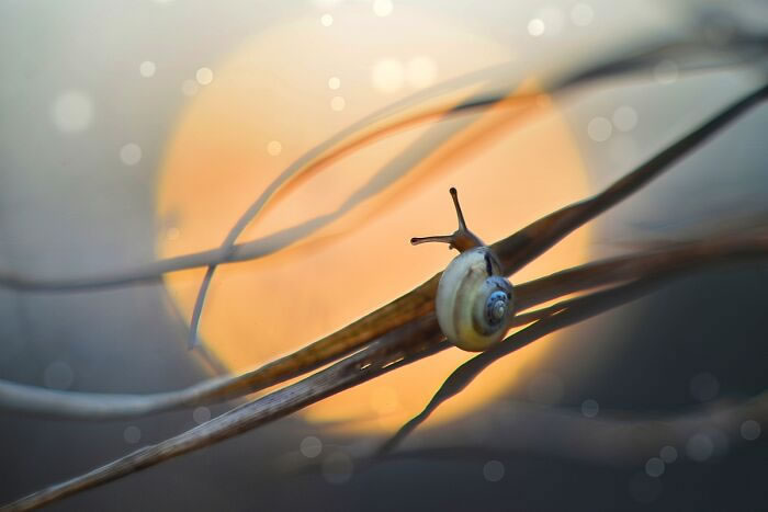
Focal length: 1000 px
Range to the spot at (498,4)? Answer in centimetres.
About 12.5 centimeters.

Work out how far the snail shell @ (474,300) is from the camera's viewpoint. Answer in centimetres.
11.5 centimeters or so.

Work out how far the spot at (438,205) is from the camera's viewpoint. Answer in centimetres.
Maybe 12.9 centimeters.

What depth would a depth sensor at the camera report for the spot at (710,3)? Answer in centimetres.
Estimated at 12.1 centimeters.

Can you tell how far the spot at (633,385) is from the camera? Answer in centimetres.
About 13.1 centimeters.

